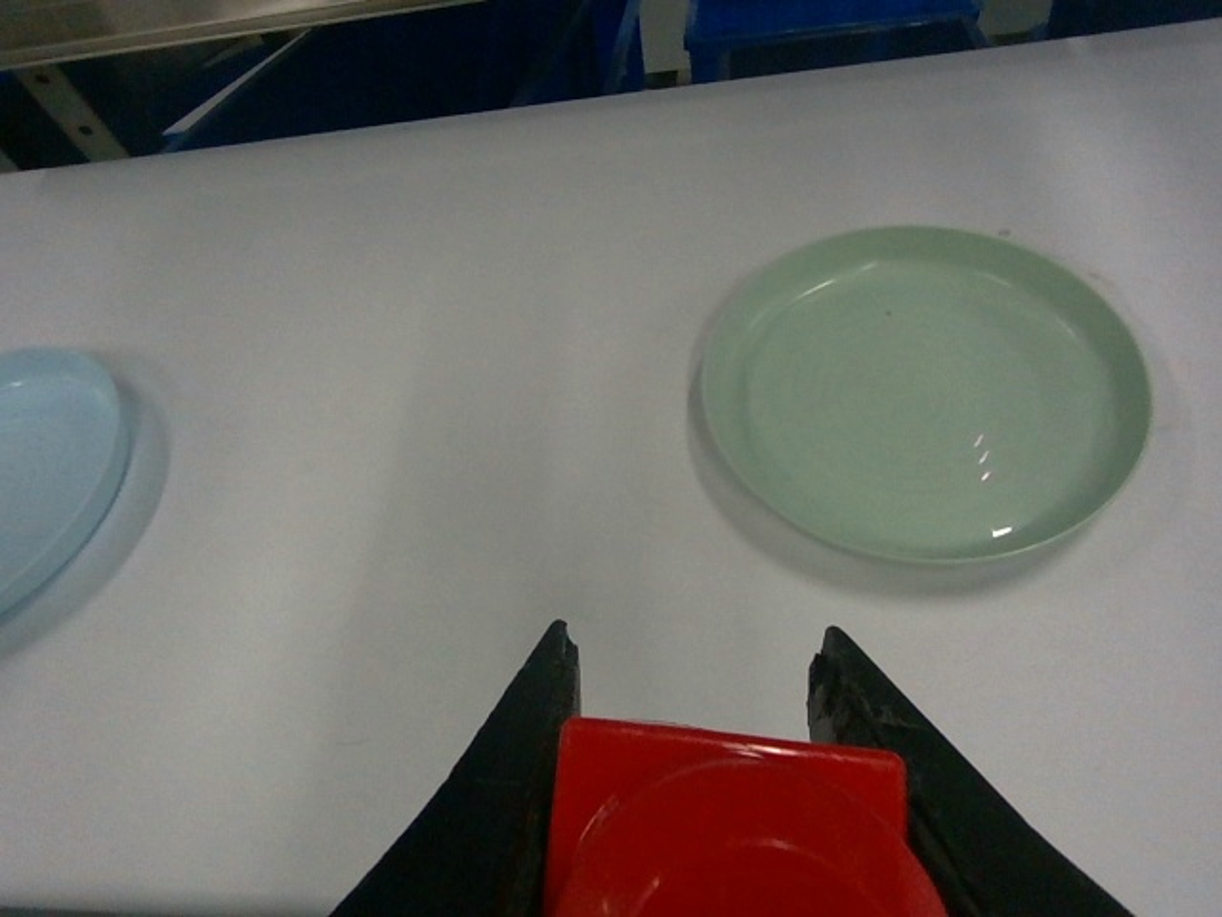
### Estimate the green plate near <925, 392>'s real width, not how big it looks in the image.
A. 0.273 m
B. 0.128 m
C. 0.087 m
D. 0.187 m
D. 0.187 m

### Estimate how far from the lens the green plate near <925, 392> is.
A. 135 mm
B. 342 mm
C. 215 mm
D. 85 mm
B. 342 mm

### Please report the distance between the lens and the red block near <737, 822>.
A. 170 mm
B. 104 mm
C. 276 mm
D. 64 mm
D. 64 mm

